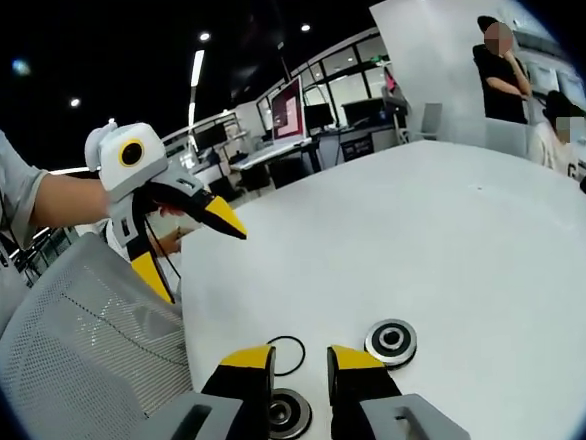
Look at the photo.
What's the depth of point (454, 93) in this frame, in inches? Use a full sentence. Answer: Measured from the camera, point (454, 93) is 47.4 in away.
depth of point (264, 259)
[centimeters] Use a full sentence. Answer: From where the picture was taken, point (264, 259) is about 30.8 cm away.
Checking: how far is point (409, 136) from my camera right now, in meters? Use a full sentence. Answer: From the viewpoint of this photo, point (409, 136) is 1.931 m away.
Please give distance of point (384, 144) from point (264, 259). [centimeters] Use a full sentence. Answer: Point (384, 144) and point (264, 259) are 215.5 cm apart.
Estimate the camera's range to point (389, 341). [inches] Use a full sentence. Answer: Point (389, 341) sits 5.0 in from the camera.
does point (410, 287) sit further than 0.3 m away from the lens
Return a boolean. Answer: false
